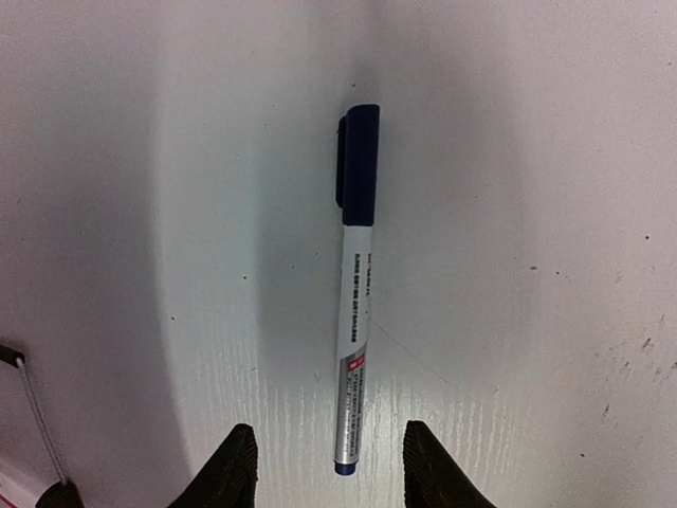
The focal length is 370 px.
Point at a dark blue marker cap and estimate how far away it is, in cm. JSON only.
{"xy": [358, 127], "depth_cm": 12.0}
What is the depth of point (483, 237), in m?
0.12
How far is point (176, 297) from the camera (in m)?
0.15
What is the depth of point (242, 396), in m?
0.15
